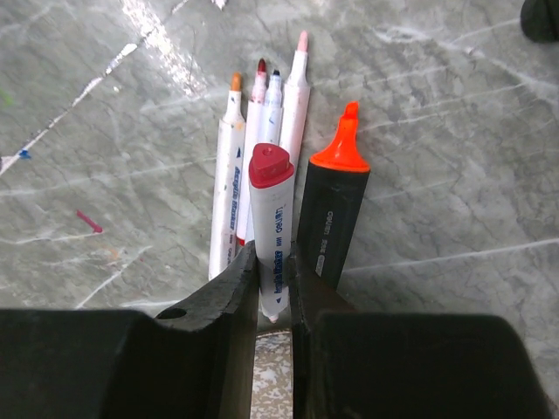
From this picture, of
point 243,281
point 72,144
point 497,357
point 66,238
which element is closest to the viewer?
point 497,357

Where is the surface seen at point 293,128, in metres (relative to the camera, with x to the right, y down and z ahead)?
(0.003, -0.034, 0.147)

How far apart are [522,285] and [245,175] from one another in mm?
156

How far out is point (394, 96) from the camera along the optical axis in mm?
149

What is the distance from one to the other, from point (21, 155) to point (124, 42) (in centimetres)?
8.3

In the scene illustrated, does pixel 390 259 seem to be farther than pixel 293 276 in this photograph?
Yes

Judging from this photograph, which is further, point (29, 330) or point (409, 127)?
point (409, 127)

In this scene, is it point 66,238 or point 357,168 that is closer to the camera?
point 357,168

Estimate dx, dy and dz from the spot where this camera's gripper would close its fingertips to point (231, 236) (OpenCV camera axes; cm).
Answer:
(-2.2, -0.4, 2.2)

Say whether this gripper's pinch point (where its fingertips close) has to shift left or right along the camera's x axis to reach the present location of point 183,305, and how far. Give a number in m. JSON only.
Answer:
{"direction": "left", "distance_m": 0.019}

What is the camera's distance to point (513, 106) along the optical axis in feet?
0.483

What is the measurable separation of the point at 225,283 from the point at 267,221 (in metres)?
0.024

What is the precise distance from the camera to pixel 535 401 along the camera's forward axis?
0.096ft

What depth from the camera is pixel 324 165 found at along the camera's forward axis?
5.85 inches

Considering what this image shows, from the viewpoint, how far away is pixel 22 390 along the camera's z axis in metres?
0.030

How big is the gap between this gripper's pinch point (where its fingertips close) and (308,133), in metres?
0.055

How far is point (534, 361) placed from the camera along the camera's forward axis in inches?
7.87

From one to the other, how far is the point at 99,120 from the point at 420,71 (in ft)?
0.487

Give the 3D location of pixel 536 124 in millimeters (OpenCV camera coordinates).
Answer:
(110, -37, 149)

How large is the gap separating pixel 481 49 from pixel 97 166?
0.184m

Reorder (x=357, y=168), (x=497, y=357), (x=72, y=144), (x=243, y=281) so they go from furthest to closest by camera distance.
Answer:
(x=72, y=144) → (x=357, y=168) → (x=243, y=281) → (x=497, y=357)

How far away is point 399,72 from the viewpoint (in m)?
0.145

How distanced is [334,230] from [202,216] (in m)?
0.069

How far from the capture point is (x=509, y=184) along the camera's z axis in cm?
16.1

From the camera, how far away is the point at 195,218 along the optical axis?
0.180 metres

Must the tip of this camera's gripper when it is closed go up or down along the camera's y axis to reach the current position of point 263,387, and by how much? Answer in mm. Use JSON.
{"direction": "down", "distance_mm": 93}

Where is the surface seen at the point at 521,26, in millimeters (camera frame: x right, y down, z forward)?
(94, -72, 135)
